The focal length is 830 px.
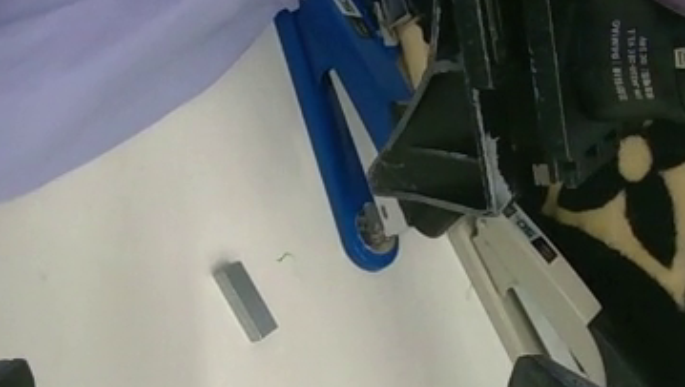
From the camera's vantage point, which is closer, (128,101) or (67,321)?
(67,321)

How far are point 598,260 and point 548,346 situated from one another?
5.8 centimetres

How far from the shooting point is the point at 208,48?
0.39 metres

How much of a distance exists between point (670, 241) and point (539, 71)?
0.637 feet

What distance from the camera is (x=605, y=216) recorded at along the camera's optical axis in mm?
481

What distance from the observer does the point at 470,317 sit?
0.48 meters

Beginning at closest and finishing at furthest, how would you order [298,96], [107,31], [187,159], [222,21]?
[107,31] → [222,21] → [187,159] → [298,96]

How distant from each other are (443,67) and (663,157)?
186 mm

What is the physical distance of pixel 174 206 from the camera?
1.220ft

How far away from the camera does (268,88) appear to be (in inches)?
17.12

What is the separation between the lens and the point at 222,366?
1.182 ft

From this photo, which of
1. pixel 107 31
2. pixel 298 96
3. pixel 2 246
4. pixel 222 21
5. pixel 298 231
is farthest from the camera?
pixel 298 96

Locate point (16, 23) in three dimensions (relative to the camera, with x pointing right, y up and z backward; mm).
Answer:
(-129, 67, -322)

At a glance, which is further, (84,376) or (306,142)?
(306,142)

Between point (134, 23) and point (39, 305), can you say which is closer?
point (39, 305)

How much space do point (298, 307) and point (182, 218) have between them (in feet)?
0.24

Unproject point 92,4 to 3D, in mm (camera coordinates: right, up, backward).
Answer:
(-105, 79, -346)

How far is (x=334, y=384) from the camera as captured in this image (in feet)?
1.31

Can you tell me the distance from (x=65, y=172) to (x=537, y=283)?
26.8cm

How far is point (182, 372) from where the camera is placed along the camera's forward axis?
13.64 inches

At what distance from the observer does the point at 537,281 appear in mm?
471

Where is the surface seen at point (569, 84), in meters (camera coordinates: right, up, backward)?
(0.085, 0.040, -0.323)

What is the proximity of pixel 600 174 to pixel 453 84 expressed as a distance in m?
0.17
